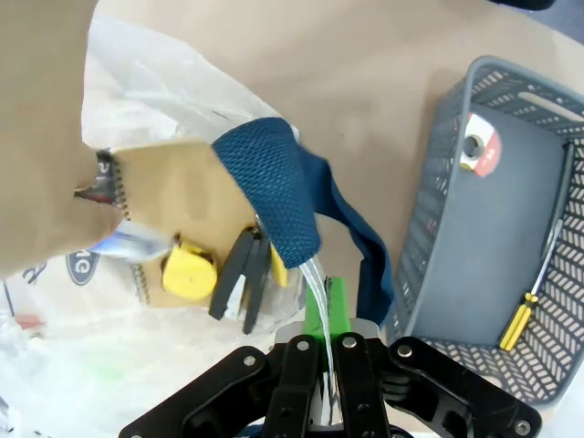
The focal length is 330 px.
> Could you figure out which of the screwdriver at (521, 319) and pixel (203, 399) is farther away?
the screwdriver at (521, 319)
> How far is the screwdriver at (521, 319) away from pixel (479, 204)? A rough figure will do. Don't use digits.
six inches
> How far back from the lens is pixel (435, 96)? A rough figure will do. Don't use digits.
eleven inches
